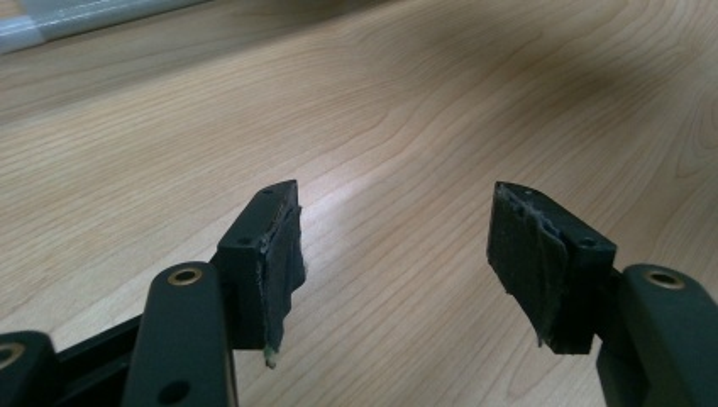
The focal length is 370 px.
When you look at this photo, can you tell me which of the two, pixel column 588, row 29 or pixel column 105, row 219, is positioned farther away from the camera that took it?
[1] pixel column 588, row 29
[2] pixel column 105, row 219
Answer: 1
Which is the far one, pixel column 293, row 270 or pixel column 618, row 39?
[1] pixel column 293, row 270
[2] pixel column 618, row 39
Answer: 2
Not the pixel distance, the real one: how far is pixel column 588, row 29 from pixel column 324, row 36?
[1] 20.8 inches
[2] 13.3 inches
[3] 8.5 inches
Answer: 3
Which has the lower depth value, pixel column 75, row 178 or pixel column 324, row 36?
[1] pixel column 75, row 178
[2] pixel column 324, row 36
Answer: 1
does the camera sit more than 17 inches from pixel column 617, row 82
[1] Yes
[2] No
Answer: 2
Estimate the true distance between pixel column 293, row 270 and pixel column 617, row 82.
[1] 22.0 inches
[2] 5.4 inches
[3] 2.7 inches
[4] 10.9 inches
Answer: 4
